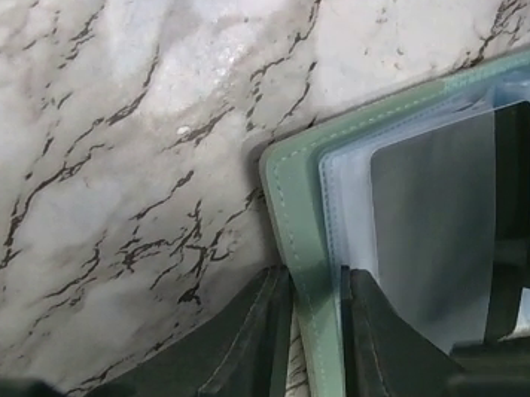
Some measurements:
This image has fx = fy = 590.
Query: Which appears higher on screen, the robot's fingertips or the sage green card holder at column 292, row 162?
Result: The sage green card holder at column 292, row 162
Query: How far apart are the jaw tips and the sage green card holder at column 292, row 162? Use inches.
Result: About 1.2 inches
